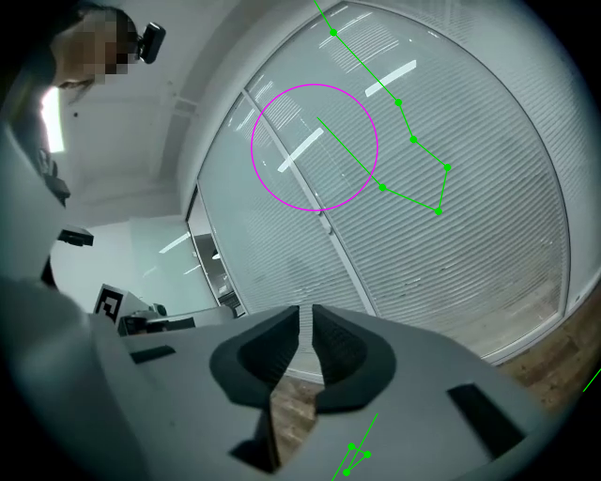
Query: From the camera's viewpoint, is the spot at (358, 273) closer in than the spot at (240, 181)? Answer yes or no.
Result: yes
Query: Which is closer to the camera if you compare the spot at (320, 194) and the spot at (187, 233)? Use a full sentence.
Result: Depth-wise, of the spot at (320, 194) and the spot at (187, 233), the nearer is the spot at (320, 194).
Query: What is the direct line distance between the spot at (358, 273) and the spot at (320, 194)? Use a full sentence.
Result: The distance of the spot at (358, 273) from the spot at (320, 194) is about 0.418 m.
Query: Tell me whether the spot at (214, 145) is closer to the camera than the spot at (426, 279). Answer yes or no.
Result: no
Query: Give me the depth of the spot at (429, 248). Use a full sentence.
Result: The estimated depth of the spot at (429, 248) from the camera is 0.451 m.
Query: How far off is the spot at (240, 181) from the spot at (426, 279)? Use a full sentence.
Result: A straight line from the spot at (426, 279) to the spot at (240, 181) would be 1.264 m long.
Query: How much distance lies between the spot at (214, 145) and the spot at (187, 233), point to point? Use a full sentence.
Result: A string stretched from the spot at (214, 145) to the spot at (187, 233) would measure 1.621 m.
